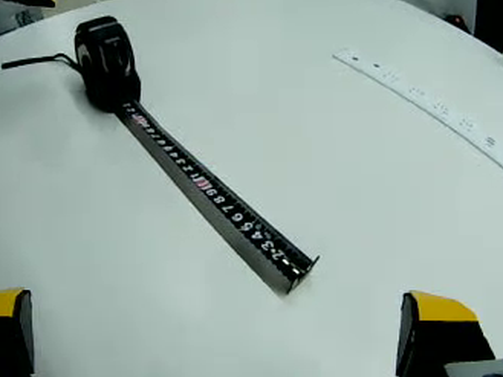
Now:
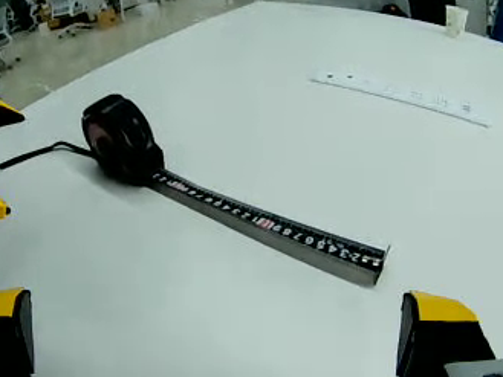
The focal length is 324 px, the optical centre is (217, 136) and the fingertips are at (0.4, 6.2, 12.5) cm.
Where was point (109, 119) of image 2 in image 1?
[93, 38]
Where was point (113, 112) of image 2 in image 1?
[100, 32]
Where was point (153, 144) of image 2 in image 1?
[132, 73]
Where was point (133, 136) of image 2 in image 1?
[110, 59]
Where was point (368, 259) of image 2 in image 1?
[289, 263]
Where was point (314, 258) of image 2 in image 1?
[235, 239]
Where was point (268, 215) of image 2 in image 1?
[209, 176]
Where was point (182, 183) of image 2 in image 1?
[146, 119]
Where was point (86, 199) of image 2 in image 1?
[59, 111]
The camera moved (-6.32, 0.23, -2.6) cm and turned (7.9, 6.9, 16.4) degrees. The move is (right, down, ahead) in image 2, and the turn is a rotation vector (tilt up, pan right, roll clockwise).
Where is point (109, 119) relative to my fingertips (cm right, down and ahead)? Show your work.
In image 1: (93, 38)
Lens distortion: too large to triangulate
Depth by eye ≈ 29.9 cm
Right of the camera ≈ -10.4 cm
Down from the camera ≈ -1.6 cm
Offset = (right, down, depth) − fingertips = (-10.4, -1.6, 29.9) − (0.4, 6.2, 12.5) = (-10.8, -7.8, 17.4) cm
Is that point where the fingertips would close? no
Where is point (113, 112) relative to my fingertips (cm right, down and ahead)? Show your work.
In image 1: (100, 32)
Lens distortion: too large to triangulate
Depth by eye ≈ 30.2 cm
Right of the camera ≈ -10.0 cm
Down from the camera ≈ -2.4 cm
Offset = (right, down, depth) − fingertips = (-10.0, -2.4, 30.2) − (0.4, 6.2, 12.5) = (-10.4, -8.6, 17.7) cm
Is that point where the fingertips would close? no
